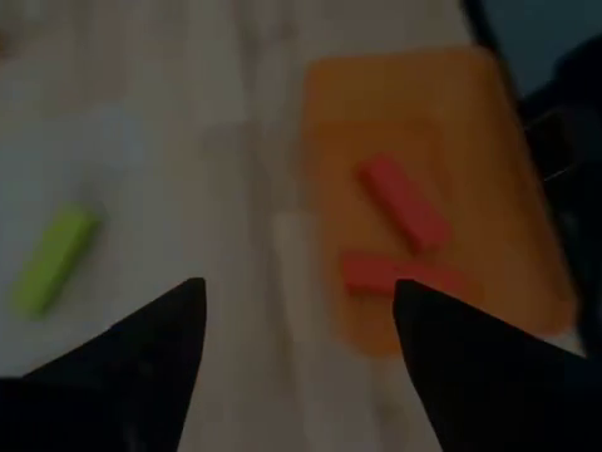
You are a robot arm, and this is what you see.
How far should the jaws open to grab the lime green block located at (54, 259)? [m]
about 0.026 metres
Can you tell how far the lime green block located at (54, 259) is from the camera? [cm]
about 27.1 centimetres
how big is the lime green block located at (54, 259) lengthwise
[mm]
about 78 millimetres
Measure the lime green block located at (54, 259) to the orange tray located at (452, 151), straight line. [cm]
about 29.3 centimetres
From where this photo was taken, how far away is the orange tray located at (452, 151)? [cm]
about 30.2 centimetres
